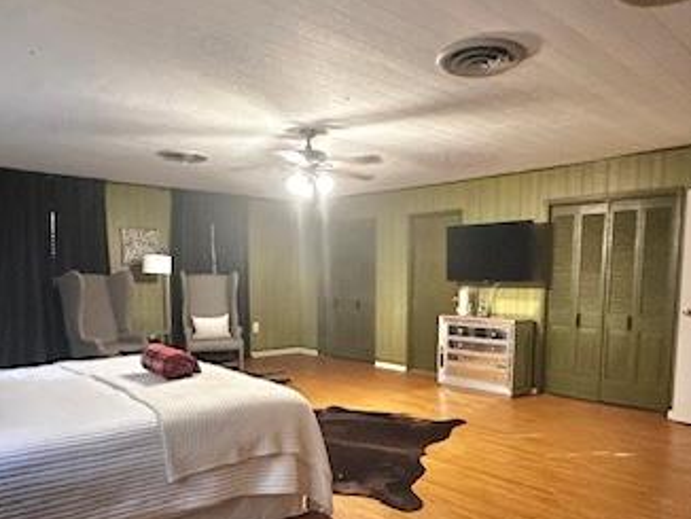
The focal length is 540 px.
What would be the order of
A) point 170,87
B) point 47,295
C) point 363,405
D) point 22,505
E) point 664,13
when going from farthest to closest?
point 47,295 → point 363,405 → point 170,87 → point 664,13 → point 22,505

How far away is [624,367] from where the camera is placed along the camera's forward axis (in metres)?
4.96

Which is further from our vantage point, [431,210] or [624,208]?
[431,210]

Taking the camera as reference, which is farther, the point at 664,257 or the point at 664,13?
the point at 664,257

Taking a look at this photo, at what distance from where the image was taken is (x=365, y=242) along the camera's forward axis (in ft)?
24.8

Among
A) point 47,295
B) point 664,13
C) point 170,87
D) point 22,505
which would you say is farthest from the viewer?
point 47,295

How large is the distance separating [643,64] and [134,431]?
10.0 feet

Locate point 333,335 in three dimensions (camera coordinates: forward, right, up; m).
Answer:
(7.93, -0.15, -1.18)

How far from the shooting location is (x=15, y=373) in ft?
10.7

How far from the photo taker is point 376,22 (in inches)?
97.8

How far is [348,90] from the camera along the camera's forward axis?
3332mm

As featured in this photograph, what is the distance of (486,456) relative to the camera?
3.61 metres

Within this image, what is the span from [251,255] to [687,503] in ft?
20.2

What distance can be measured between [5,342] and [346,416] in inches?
150

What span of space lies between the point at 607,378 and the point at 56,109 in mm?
5111

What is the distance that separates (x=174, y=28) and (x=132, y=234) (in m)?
4.65

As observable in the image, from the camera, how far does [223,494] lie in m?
2.39

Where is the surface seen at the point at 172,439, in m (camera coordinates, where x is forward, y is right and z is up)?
(2.26, -0.74, -0.79)

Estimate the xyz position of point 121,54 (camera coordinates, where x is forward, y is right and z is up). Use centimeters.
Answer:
(285, -109, 98)

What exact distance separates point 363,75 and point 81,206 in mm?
4503

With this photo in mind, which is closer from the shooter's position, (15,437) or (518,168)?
(15,437)

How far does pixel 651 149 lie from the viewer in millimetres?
4776

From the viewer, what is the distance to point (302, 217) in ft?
27.0
